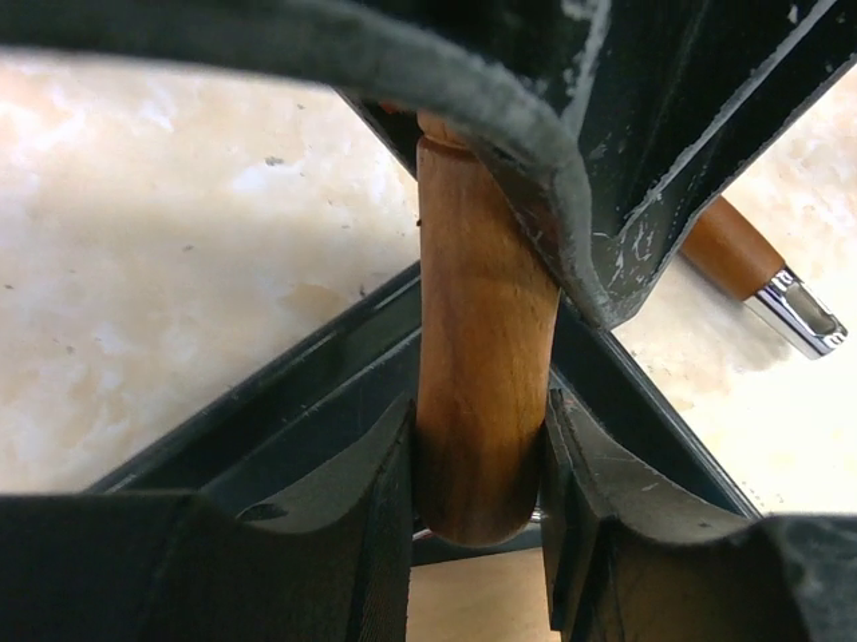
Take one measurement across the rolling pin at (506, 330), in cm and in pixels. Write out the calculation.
Real size: about 2.4 cm
Opposite edges: (423, 330), (554, 331)
Size in the image = sqrt((554 - 423)^2 + (331 - 330)^2) = 131 px
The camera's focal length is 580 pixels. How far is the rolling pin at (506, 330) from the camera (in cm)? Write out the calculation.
Depth = focal length * real size / size in the image = 580 * 2.4 / 131 = 10.6 cm
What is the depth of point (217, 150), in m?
0.21
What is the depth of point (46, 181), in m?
0.20
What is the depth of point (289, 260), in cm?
20.6
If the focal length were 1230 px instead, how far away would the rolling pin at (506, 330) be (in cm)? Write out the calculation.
Depth = focal length * real size / size in the image = 1230 * 2.4 / 131 = 22.5 cm
